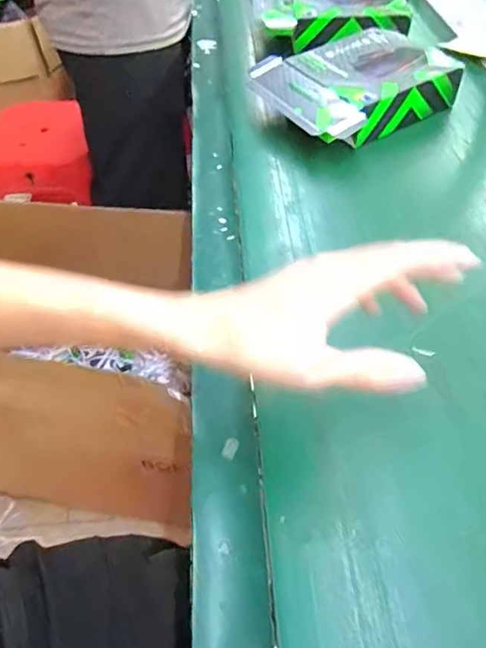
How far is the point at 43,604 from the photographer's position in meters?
0.449

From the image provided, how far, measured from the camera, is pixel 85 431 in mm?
720

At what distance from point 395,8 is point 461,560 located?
2.529ft

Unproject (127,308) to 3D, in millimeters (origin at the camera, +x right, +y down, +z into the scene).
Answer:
(-75, -10, 313)

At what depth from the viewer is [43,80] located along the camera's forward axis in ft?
5.887

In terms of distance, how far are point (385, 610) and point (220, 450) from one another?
149mm

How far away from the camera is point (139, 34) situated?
31.37 inches

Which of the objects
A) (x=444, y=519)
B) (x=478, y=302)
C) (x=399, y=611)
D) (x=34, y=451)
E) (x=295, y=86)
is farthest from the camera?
(x=34, y=451)

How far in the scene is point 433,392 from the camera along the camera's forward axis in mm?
389

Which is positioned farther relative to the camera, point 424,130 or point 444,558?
point 424,130

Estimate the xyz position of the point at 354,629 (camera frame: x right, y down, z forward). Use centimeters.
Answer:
(6.8, 18.6, 29.8)

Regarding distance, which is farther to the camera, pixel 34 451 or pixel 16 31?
pixel 16 31

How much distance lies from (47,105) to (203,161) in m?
0.792

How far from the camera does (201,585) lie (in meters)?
0.313

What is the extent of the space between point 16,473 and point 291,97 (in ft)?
3.091

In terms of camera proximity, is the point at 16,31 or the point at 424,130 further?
the point at 16,31

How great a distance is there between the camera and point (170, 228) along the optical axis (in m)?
0.811

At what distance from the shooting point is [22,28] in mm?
1671

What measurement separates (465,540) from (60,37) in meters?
0.927

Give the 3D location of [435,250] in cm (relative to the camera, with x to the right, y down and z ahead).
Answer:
(10.9, -4.2, 27.1)

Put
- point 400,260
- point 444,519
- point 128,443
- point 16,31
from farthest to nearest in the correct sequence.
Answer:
point 16,31 > point 128,443 > point 444,519 > point 400,260

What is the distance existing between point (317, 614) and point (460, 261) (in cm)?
23.3

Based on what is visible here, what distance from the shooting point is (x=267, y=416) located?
39.1 centimetres
